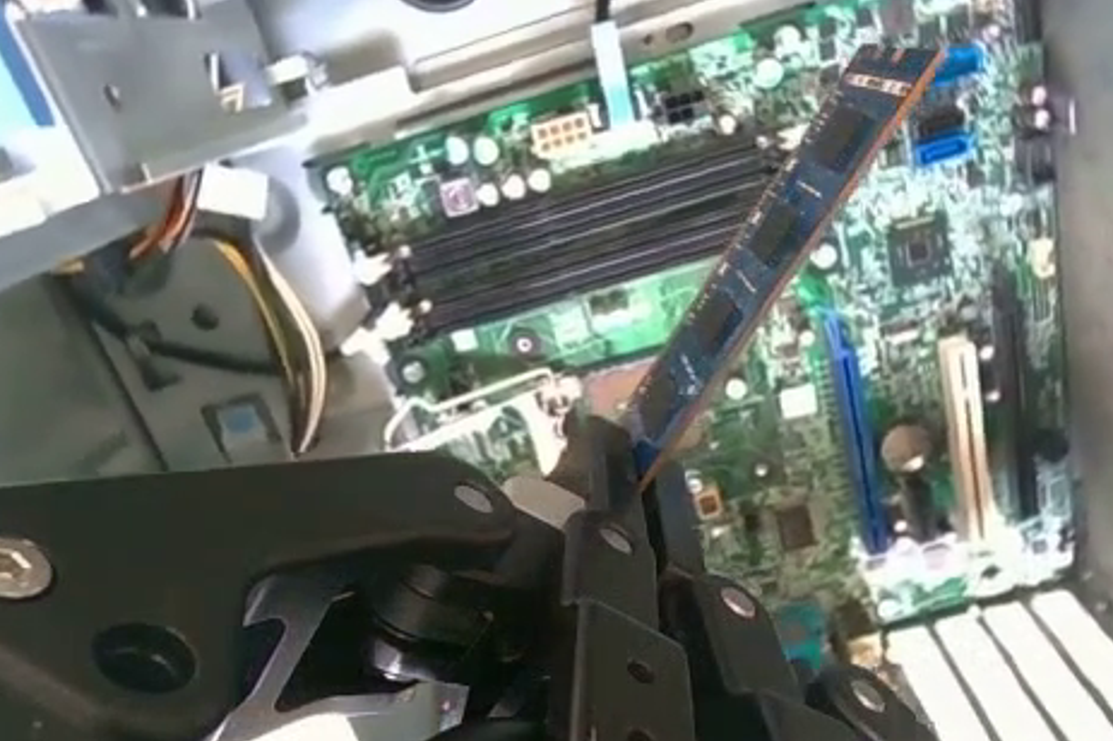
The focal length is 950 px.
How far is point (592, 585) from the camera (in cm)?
10.5
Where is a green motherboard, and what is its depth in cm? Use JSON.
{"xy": [878, 366], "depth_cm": 36.1}
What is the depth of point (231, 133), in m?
0.257
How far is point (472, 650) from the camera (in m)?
0.112
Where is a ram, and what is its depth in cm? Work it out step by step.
Position in the image: (780, 232)
Opposite edges: (636, 437), (906, 48)
Apparent span = sqrt((906 - 636)**2 + (437 - 48)**2) = 474 px
Physical span ~ 7.0 cm
Depth = focal length * physical span / apparent span = 950 * 7.0 / 474 = 14.0 cm
